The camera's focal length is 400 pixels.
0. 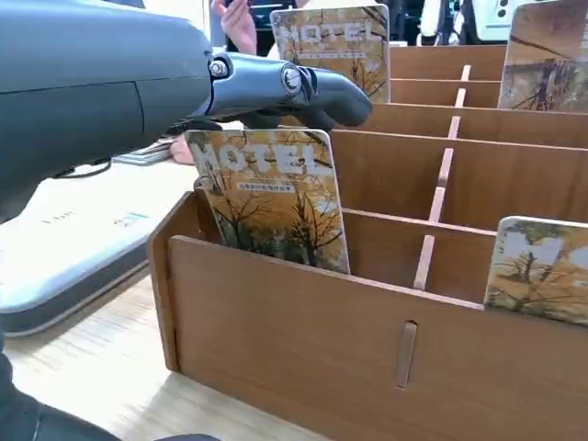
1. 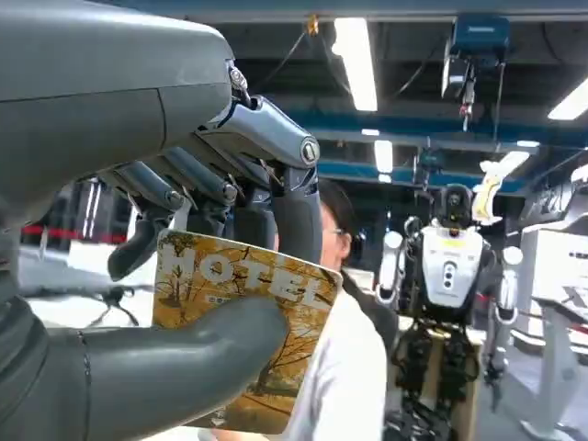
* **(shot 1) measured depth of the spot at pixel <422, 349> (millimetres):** 2240
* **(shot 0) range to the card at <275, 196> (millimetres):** 137
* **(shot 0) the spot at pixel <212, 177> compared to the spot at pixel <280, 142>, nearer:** spot at pixel <280, 142>
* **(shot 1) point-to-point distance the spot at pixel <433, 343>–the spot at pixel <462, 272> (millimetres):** 465
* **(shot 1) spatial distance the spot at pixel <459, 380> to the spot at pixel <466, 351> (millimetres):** 178
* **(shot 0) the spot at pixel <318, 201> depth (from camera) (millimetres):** 131
